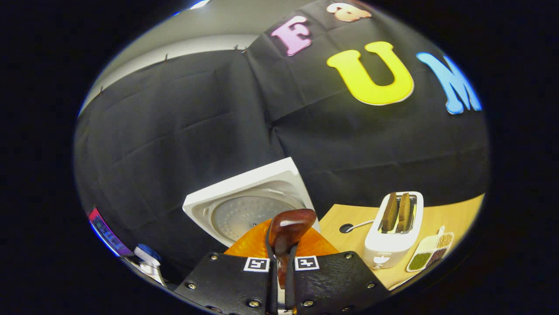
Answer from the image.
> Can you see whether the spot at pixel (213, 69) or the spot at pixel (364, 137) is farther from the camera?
spot at pixel (213, 69)
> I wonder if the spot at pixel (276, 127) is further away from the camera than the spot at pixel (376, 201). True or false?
true
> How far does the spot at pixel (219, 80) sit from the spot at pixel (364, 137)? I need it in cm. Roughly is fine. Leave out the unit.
88
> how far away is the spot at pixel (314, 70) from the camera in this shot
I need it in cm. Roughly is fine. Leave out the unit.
49
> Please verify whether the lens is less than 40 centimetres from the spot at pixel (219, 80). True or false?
false
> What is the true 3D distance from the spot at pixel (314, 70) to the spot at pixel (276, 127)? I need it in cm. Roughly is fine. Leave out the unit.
41
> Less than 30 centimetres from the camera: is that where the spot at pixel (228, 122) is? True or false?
false
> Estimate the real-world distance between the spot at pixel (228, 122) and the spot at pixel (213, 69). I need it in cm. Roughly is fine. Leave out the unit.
47
